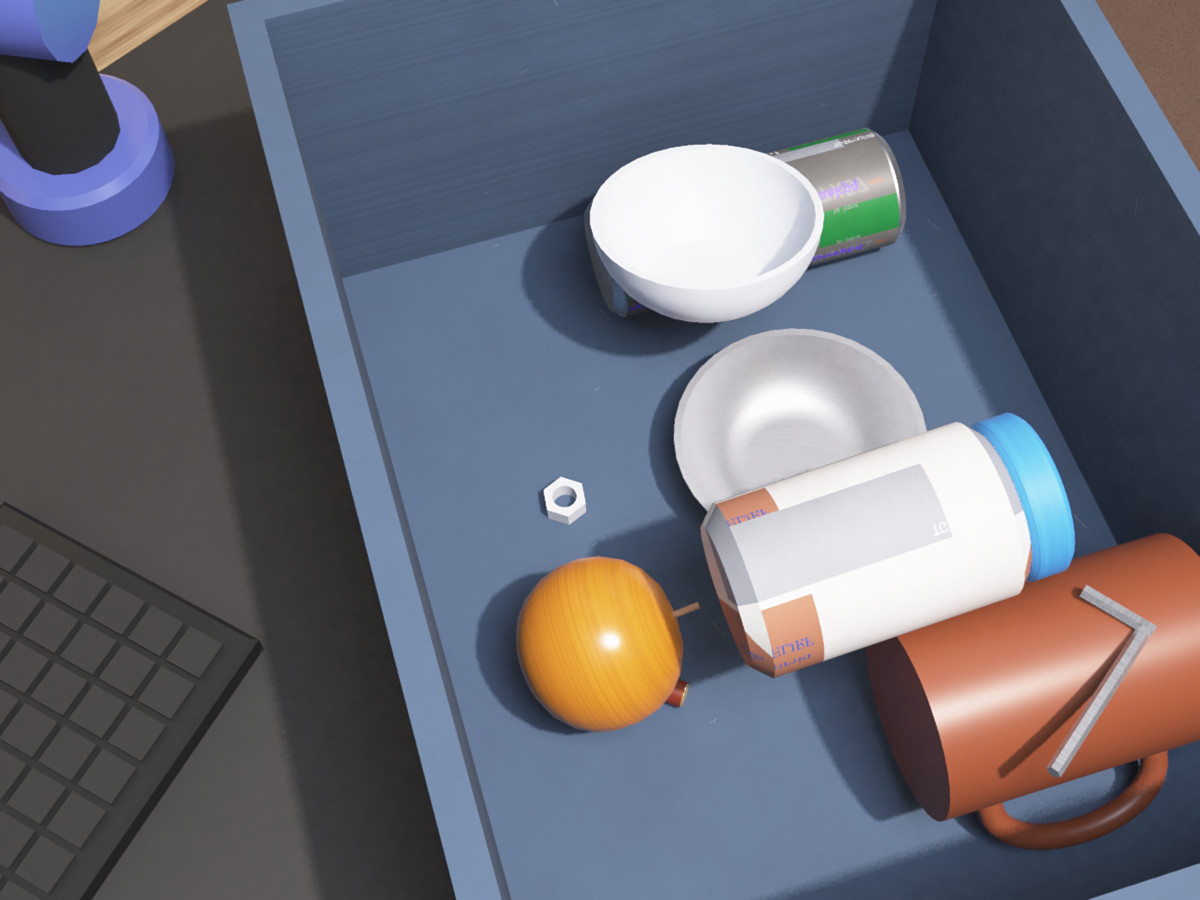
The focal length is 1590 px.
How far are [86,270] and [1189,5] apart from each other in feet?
5.300

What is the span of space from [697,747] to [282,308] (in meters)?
0.277

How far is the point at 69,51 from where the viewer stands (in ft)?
2.128

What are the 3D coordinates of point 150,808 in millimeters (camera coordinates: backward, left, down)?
(-612, 173, 138)

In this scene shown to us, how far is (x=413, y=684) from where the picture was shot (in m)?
0.459

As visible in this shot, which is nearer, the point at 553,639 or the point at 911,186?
the point at 553,639

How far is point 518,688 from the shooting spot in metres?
0.633

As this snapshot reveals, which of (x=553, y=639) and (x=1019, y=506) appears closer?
(x=1019, y=506)

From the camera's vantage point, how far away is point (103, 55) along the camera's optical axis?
2.711 ft

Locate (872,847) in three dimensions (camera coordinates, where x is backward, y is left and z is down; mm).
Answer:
(-600, -103, 150)

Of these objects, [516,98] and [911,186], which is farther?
[911,186]

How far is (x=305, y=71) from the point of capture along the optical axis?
0.609 meters

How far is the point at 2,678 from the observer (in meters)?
0.626

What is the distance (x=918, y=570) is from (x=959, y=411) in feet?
0.622

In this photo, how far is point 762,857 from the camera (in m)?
0.600

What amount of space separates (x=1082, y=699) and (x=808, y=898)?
0.132m

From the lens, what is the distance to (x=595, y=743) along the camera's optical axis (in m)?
0.622
